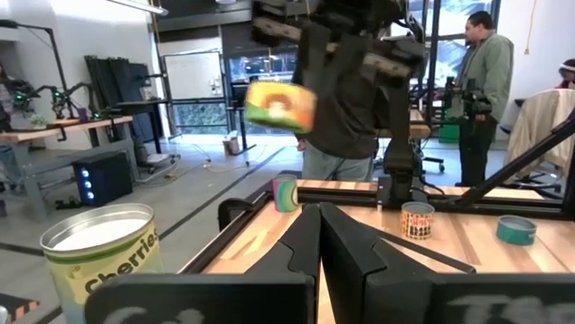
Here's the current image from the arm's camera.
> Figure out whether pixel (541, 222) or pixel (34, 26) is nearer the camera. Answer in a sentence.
Measured from the camera, the closer of pixel (34, 26) and pixel (541, 222) is pixel (541, 222).
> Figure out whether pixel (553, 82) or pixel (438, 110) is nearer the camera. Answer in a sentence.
Measured from the camera, the closer of pixel (438, 110) and pixel (553, 82) is pixel (438, 110).
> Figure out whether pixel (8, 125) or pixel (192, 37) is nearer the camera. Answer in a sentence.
Measured from the camera, the closer of pixel (192, 37) and pixel (8, 125) is pixel (8, 125).
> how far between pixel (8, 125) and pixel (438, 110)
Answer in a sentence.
A straight line from pixel (8, 125) to pixel (438, 110) would be 3.77 metres long.
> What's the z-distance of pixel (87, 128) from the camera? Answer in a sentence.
From the viewpoint of this photo, pixel (87, 128) is 2.89 metres away.
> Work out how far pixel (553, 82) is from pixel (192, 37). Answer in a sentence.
Taking depth into account, pixel (553, 82) and pixel (192, 37) are 5.32 metres apart.
